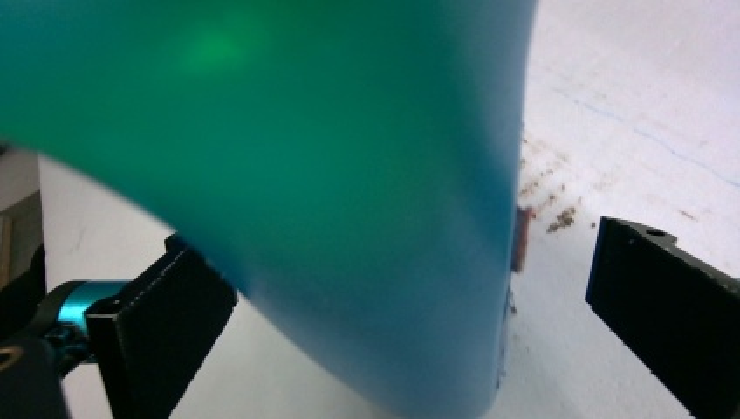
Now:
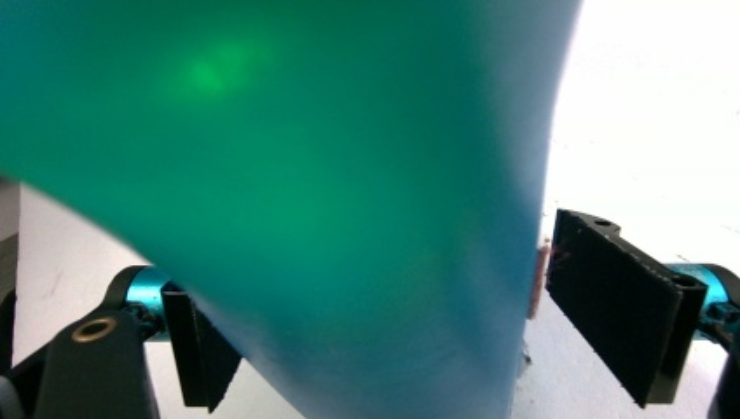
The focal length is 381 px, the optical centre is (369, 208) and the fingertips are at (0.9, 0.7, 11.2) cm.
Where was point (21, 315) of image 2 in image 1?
[51, 268]
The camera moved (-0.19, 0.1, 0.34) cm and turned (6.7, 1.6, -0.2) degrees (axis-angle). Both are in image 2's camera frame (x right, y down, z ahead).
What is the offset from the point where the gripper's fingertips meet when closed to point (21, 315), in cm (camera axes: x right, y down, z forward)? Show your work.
Same point in image 1: (51, 268)
Lens distortion: small
Without the rotation = (51, 268) rotated by (-6.7, -1.6, 0.2) degrees = (24, 316)
Shift in x = 24 − 21 = 3 px, too small to triangulate
Estimated depth ≈ 21.5 cm
Right of the camera ≈ -19.8 cm
Down from the camera ≈ 6.1 cm
Offset = (right, down, depth) − fingertips = (-19.8, 6.1, 21.5) − (0.9, 0.7, 11.2) = (-20.7, 5.4, 10.3) cm
Between the fingers? no
